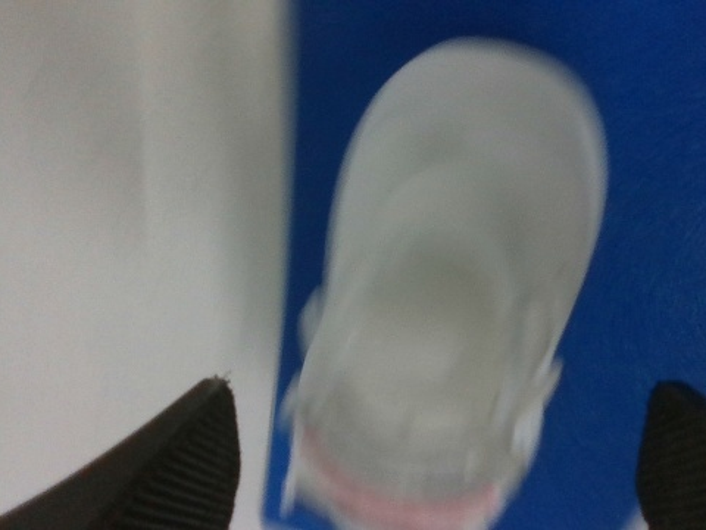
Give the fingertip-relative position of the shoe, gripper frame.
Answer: In gripper coordinates, the offset from the fingertips to the shoe is 0.004 m to the right, 0.016 m up and 0.042 m forward.
